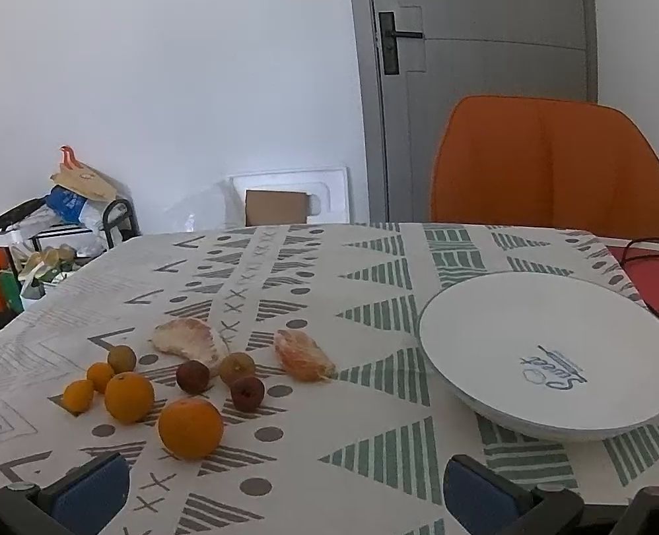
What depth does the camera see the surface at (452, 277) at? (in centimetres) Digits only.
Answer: 49.9
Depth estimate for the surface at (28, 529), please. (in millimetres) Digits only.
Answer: 60
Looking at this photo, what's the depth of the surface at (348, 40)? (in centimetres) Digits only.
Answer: 166.5
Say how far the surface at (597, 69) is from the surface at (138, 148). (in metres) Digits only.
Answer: 1.841
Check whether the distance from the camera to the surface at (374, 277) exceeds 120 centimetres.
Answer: No.
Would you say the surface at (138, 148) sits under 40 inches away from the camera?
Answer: No.
